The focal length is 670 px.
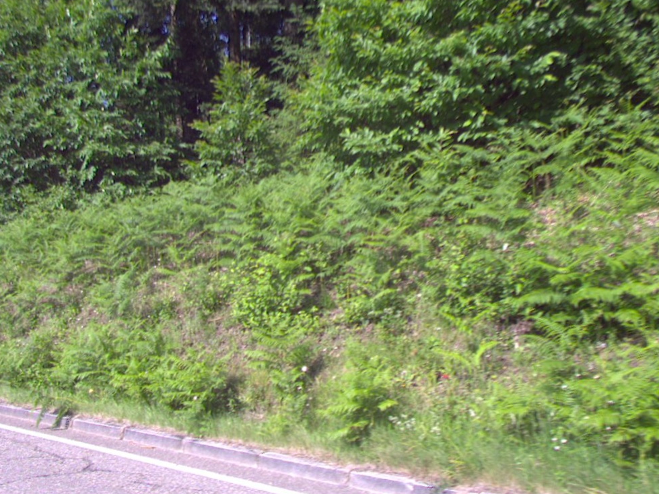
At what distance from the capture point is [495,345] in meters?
6.35

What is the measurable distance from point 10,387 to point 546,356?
8343 millimetres

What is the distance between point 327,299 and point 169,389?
83.0 inches

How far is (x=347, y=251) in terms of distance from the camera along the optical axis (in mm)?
7864

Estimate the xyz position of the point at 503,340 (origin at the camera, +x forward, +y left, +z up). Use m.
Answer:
(6.41, -1.58, -0.84)

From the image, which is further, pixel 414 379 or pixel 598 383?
pixel 414 379

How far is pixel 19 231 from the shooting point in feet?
44.5

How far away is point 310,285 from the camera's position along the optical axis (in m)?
7.80

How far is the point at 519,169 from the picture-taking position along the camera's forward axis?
798 centimetres

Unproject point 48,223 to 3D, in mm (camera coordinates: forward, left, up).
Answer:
(15205, 6622, 556)

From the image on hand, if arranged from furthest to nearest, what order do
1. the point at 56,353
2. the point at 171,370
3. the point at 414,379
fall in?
the point at 56,353
the point at 171,370
the point at 414,379

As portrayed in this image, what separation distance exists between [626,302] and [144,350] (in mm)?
4992

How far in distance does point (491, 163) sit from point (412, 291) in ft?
5.89

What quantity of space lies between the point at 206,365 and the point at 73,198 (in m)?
9.85

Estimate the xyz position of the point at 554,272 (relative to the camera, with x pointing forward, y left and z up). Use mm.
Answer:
(6082, -1911, -228)

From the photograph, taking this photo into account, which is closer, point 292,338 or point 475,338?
point 475,338

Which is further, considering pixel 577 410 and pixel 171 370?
pixel 171 370

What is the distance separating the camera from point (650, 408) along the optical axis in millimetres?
4716

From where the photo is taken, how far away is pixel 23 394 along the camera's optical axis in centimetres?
915

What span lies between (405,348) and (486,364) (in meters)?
0.82

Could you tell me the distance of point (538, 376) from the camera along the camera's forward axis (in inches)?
234

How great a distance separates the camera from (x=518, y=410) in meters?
5.41

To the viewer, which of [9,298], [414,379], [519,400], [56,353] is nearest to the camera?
[519,400]
